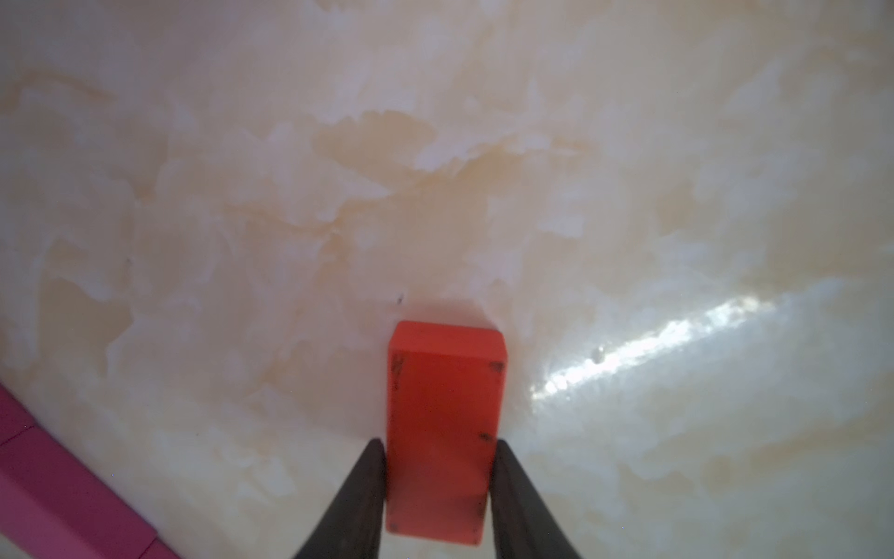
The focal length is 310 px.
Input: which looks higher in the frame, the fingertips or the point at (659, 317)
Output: the point at (659, 317)
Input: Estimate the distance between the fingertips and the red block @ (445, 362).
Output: 3.8 centimeters
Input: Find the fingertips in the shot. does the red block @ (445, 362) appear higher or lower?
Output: higher
